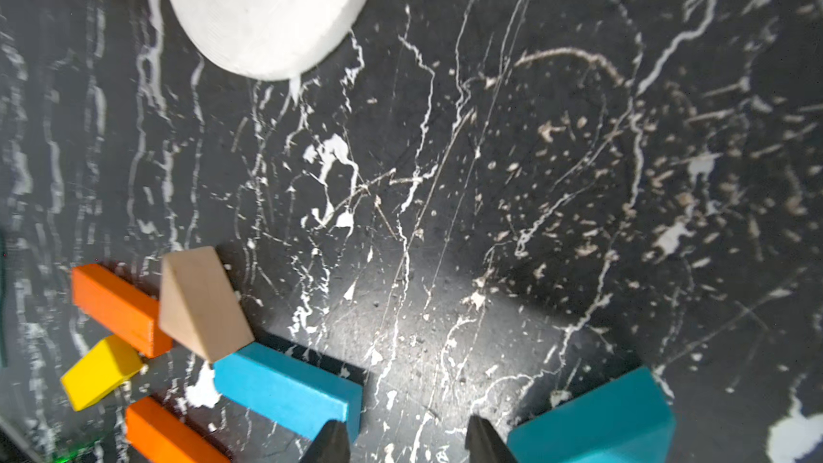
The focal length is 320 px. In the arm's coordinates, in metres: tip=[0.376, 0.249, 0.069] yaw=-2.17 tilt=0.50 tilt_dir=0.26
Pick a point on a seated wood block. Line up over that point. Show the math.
Seated wood block: pixel (203, 319)
Going straight down, the gripper lands at: (455, 358)
Gap right in the image ≈ -0.128 m
Gap up in the image ≈ 0.007 m
Image right, in the arm's axes = (cos(yaw), sin(yaw)) = (cos(-2.17), sin(-2.17)) = (-0.564, -0.826)
Image up, in the arm's axes = (-sin(yaw), cos(yaw)) = (0.826, -0.564)
Move = gap right × image right + gap up × image up = -0.128 × (-0.564, -0.826) + 0.007 × (0.826, -0.564) = (0.078, 0.102) m
Target = tip + move = (0.376, 0.249) + (0.078, 0.102) = (0.454, 0.351) m
Distance to move = √(0.078² + 0.102²) = 0.128 m
Lined up before moving (within 0.02 m)? 0.128 ≥ 0.02, so no
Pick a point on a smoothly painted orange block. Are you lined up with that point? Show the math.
Smoothly painted orange block: pixel (168, 443)
Going straight down, the gripper lands at: (455, 358)
Gap right in the image ≈ -0.193 m
Gap up in the image ≈ -0.088 m
Image right, in the arm's axes = (cos(yaw), sin(yaw)) = (cos(-2.17), sin(-2.17)) = (-0.564, -0.826)
Image up, in the arm's axes = (-sin(yaw), cos(yaw)) = (0.826, -0.564)
Move = gap right × image right + gap up × image up = -0.193 × (-0.564, -0.826) + (-0.088) × (0.826, -0.564) = (0.036, 0.209) m
Target = tip + move = (0.376, 0.249) + (0.036, 0.209) = (0.412, 0.458) m
Distance to move = √(0.036² + 0.209²) = 0.212 m
Lined up (within 0.02 m)? 0.212 ≥ 0.02, so no
